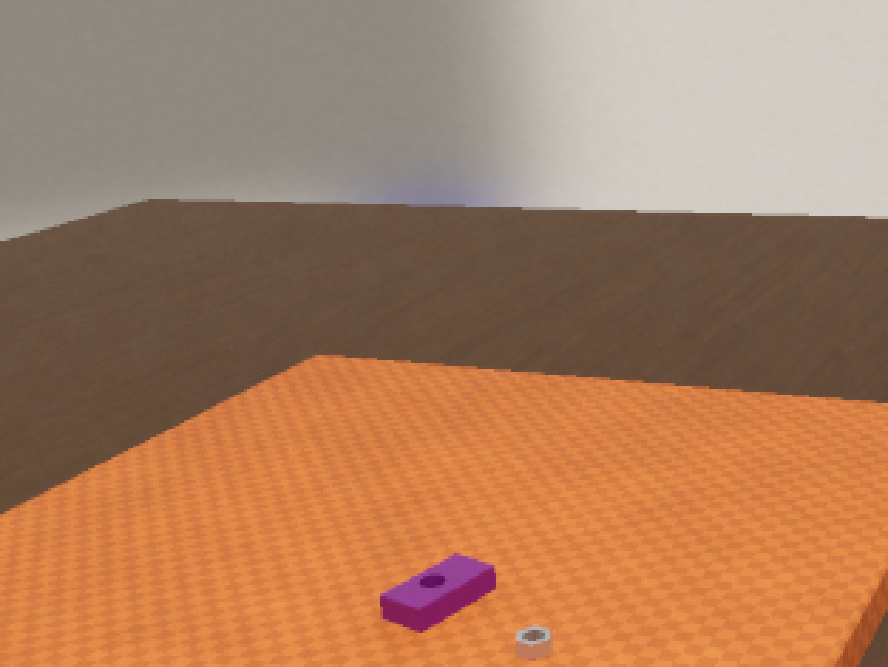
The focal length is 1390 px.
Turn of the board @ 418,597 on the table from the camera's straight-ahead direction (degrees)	46 deg
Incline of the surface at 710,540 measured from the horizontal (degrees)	0 deg
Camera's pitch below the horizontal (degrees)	16 deg
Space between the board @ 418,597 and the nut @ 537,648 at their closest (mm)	61 millimeters
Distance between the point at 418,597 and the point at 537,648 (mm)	91 millimeters
